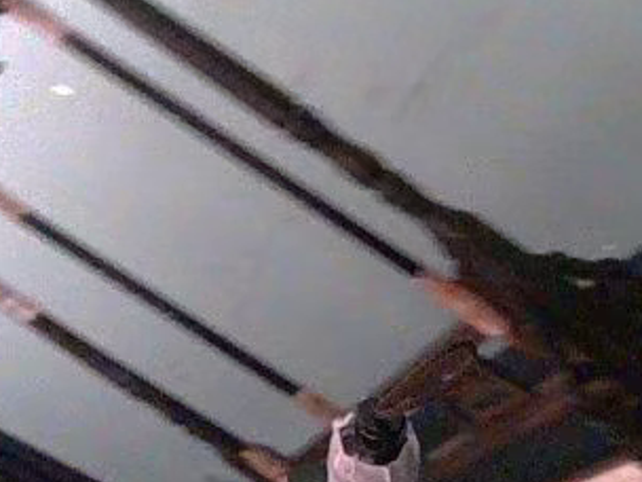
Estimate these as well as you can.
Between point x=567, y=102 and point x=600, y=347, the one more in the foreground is point x=600, y=347.
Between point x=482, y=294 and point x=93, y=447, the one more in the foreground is point x=482, y=294.
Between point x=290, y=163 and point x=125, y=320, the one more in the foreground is point x=290, y=163.
